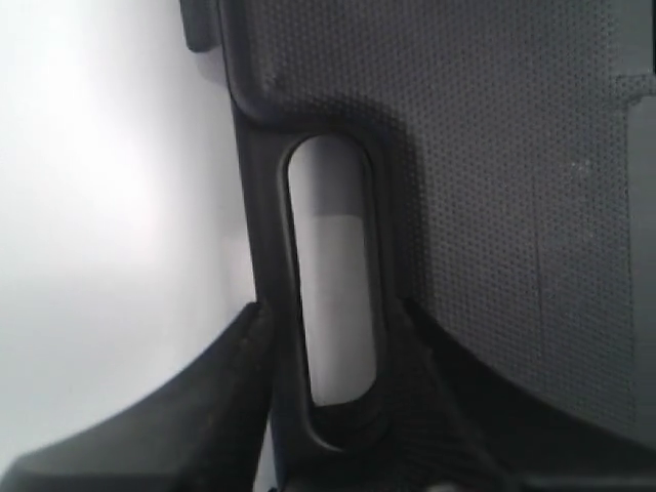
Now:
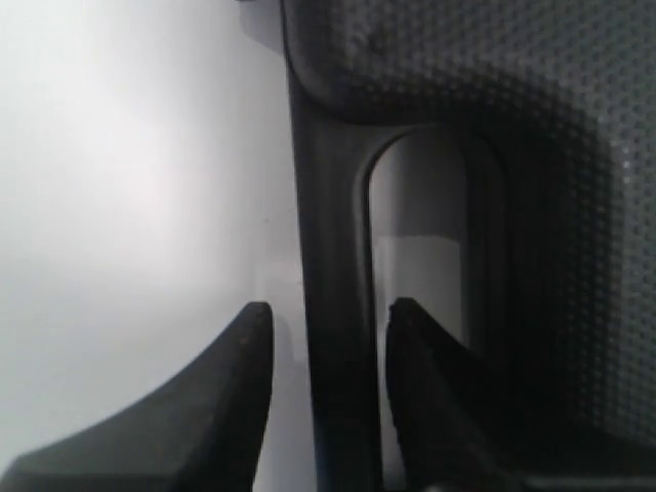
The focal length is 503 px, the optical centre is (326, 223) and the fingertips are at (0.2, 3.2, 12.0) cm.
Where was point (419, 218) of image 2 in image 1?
[332, 200]
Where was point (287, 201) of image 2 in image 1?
[235, 193]
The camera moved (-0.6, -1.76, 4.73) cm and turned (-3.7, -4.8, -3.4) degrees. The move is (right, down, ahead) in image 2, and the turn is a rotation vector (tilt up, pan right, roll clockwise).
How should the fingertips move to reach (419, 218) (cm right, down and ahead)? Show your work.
Match in image 1: (332, 200)
Lens distortion: small
With the camera's turn undone = (332, 200) rotated by (3.7, 4.8, 3.4) degrees = (377, 169)
Disparity in y = 169 - 218 = -49 px
Pixels from centre = 169 - 223 = -54 px
Depth = (focal length * move down - pixels from centre * move ahead) / disparity = (503 * (-1.76) - (-54) * 4.73) / (-49) = (-885.28 - (-255.42)) / (-49) = -629.86 / (-49) = 12.9 cm
Right of the camera = (x - centre x) * depth / focal length = (419 - 326) * 12.9 / 503 = 2.4 cm
Down from the camera = (y - centre y) * depth / focal length = (218 - 223) * 12.9 / 503 = -0.1 cm
From the fingertips = (right, down, depth) - fingertips = (2.4, -0.1, 12.9) - (0.2, 3.2, 12.0) = (2.2, -3.3, 0.9) cm
Between the fingers? no
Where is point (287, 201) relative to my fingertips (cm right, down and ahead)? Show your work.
Match in image 1: (235, 193)
Lens distortion: small
With the camera's turn undone = (235, 193) rotated by (3.7, 4.8, 3.4) degrees = (280, 157)
Disparity in y = 157 - 201 = -44 px
Pixels from centre = 157 - 223 = -66 px
Depth = (focal length * move down - pixels from centre * move ahead) / disparity = (503 * (-1.76) - (-66) * 4.73) / (-44) = (-885.28 - (-312.18)) / (-44) = -573.1 / (-44) = 13.0 cm
Right of the camera = (x - centre x) * depth / focal length = (287 - 326) * 13.0 / 503 = -1.0 cm
Down from the camera = (y - centre y) * depth / focal length = (201 - 223) * 13.0 / 503 = -0.6 cm
From the fingertips = (right, down, depth) - fingertips = (-1.0, -0.6, 13.0) - (0.2, 3.2, 12.0) = (-1.2, -3.8, 1.0) cm
Between the fingers? no
